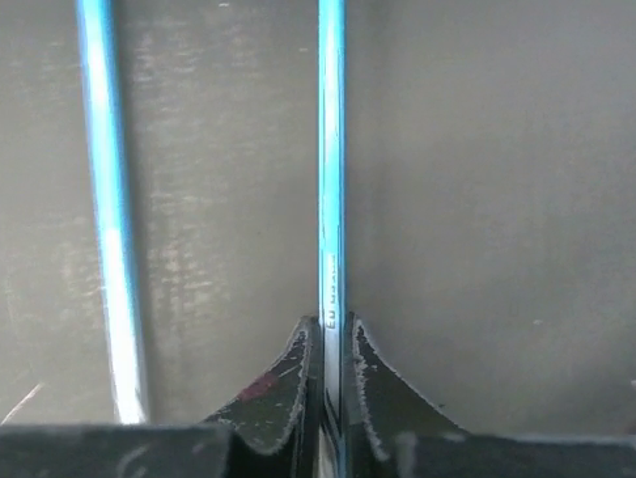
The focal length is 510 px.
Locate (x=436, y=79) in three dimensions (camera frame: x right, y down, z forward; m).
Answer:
(0.037, -0.049, 0.158)

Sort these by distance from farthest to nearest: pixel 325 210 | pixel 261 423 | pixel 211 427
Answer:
pixel 325 210
pixel 261 423
pixel 211 427

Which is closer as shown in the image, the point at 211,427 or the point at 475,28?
the point at 211,427

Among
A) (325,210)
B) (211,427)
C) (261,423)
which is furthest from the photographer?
(325,210)

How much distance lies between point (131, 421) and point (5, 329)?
0.139 feet

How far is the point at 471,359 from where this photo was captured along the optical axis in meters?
0.16

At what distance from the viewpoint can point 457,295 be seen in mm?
156

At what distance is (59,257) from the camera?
14.5 cm

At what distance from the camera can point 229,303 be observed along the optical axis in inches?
5.88

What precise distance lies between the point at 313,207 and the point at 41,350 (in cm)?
8.6

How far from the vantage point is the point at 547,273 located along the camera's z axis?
16.0 cm

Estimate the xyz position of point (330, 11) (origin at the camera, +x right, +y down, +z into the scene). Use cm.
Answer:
(0.4, -6.4, 14.8)

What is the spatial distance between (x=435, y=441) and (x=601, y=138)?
16.2cm

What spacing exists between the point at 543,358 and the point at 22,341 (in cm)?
15.5

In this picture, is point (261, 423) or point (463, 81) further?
point (463, 81)

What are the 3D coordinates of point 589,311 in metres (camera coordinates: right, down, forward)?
(0.089, 0.023, 0.161)

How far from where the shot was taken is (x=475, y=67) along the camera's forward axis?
0.523 ft

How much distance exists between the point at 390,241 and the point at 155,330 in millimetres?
73

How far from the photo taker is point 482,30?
0.525 ft

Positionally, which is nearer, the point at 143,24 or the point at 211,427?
the point at 211,427

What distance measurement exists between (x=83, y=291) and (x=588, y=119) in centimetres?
16.3

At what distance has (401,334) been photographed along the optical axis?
0.15 metres

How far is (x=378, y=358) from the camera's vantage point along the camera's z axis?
0.11 metres
